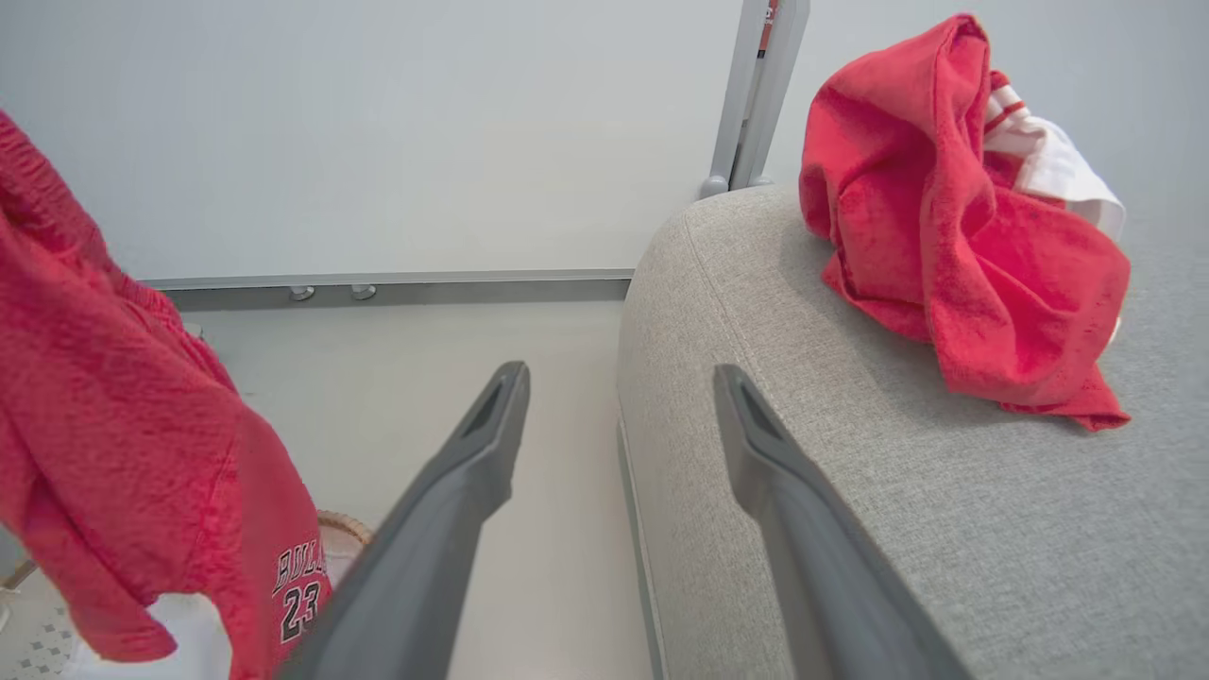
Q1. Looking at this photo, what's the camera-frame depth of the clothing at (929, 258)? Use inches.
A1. 7 inches

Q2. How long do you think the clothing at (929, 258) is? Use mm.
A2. 210 millimetres

